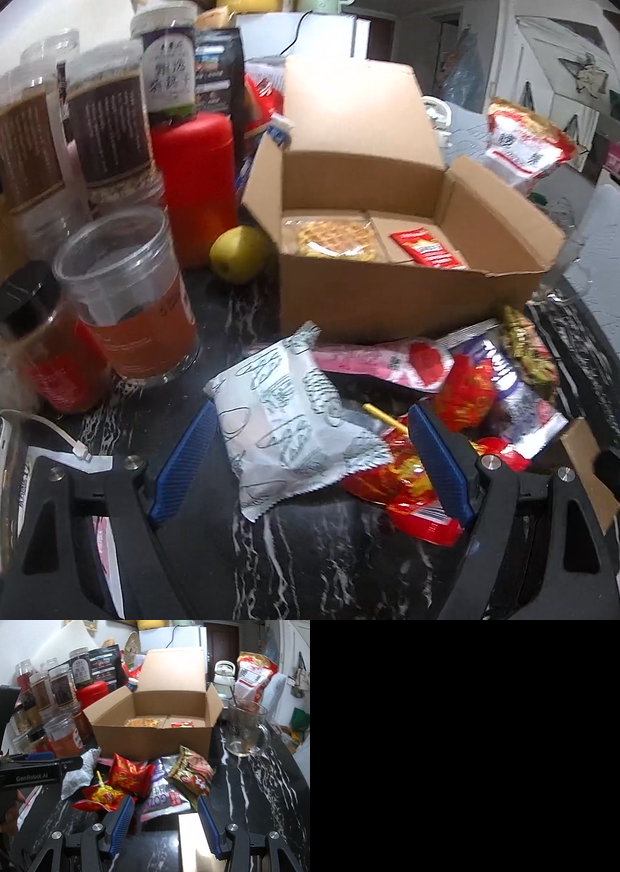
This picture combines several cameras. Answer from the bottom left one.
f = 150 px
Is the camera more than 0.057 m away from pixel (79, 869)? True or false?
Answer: true
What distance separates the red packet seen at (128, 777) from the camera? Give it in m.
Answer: about 0.201 m
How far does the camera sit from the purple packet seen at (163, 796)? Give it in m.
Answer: about 0.184 m
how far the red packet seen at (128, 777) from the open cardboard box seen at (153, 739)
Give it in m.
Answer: about 0.086 m
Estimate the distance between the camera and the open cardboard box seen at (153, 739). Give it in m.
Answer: about 0.255 m
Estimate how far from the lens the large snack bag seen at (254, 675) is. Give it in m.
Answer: about 0.323 m
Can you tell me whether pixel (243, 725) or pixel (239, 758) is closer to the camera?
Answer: pixel (243, 725)
